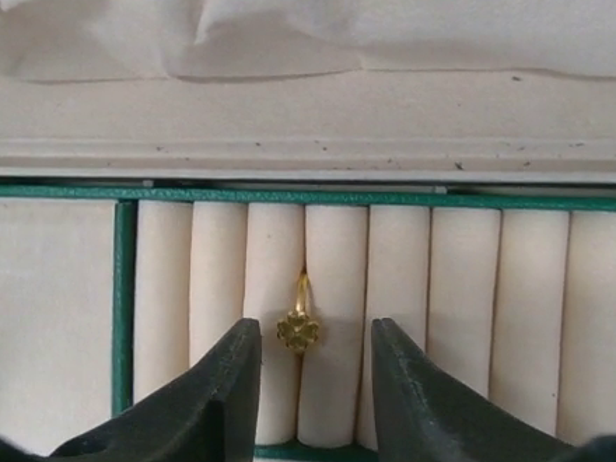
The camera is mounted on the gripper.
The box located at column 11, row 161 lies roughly 91 mm from the fingertips.
